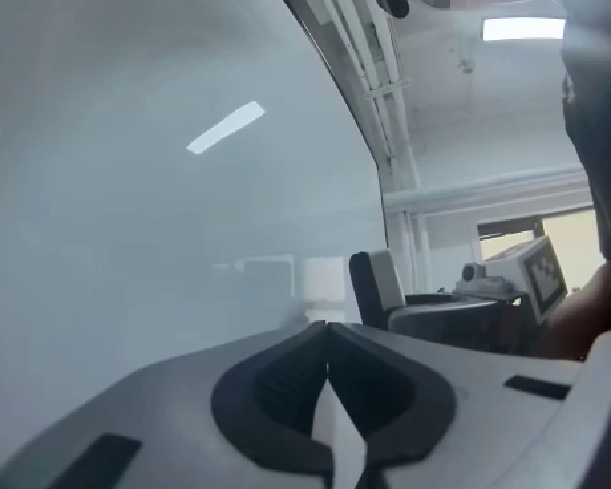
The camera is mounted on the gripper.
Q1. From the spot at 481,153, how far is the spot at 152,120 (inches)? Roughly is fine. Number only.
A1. 120

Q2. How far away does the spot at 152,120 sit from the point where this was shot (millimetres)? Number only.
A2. 80

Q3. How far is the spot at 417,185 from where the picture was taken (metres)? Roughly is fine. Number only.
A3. 1.98

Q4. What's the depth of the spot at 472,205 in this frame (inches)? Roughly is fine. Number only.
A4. 74

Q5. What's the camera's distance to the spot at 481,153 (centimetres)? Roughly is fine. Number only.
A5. 181

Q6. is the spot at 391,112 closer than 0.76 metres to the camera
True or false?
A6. false

